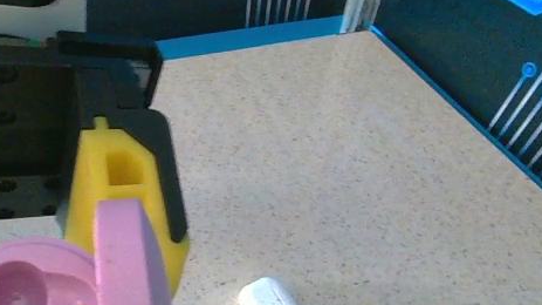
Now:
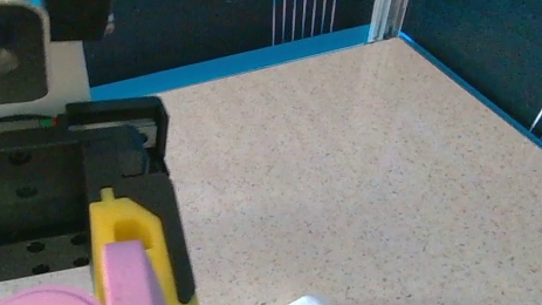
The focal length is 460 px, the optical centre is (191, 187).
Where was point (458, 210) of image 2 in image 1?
[417, 201]
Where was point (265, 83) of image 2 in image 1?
[236, 65]
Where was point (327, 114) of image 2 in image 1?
[296, 100]
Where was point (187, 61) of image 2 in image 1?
[159, 36]
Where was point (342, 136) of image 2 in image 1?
[310, 122]
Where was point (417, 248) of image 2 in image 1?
[376, 235]
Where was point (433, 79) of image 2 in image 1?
[401, 73]
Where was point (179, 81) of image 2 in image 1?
hidden
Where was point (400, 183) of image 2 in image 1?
[364, 172]
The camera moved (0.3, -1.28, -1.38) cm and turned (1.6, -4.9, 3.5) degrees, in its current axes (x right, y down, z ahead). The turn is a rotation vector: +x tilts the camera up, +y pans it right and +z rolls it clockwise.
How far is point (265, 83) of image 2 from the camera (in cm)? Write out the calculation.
Same point in image 1: (236, 65)
Lens distortion: small
Without the rotation = (236, 65) rotated by (-1.6, 4.9, -3.5) degrees = (268, 74)
Parallax in y = 74 − 83 = -9 px, too small to triangulate
Estimated depth ≈ 71.5 cm
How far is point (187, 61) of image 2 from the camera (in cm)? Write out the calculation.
Same point in image 1: (159, 36)
Lens distortion: small
Without the rotation = (159, 36) rotated by (-1.6, 4.9, -3.5) degrees = (190, 52)
Parallax in y = 52 − 61 = -9 px, too small to triangulate
Estimated depth ≈ 79.0 cm
